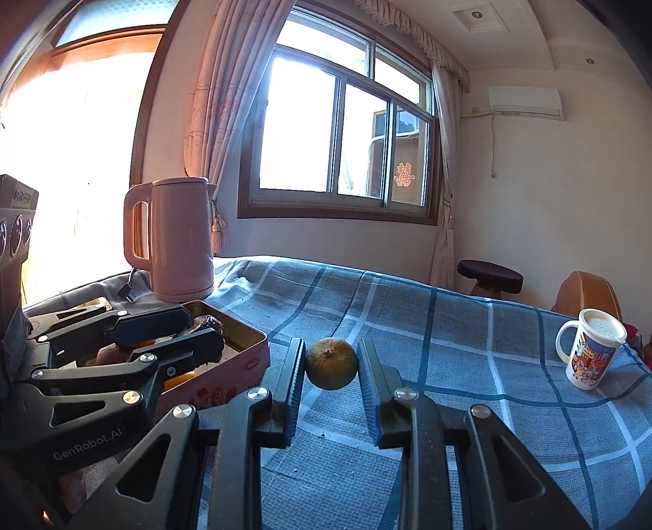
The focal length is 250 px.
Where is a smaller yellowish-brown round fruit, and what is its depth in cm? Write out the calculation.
Position in the image: (331, 363)
Edge pixels: (331, 337), (331, 390)
Size in pixels = 390 - 337 = 53 px
True size ≈ 2.5 cm
Distance = focal length * true size / size in pixels = 250 * 2.5 / 53 = 11.8 cm
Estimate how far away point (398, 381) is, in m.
0.089
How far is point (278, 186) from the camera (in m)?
1.341
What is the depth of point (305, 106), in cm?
125.8
